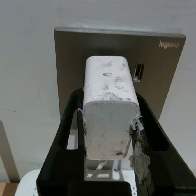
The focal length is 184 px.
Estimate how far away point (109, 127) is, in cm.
10.5
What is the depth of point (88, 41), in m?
0.127
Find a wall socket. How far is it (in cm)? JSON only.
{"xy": [157, 72], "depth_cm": 13.8}
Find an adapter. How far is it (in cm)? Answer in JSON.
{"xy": [108, 112], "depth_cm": 9.8}
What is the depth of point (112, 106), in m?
0.096
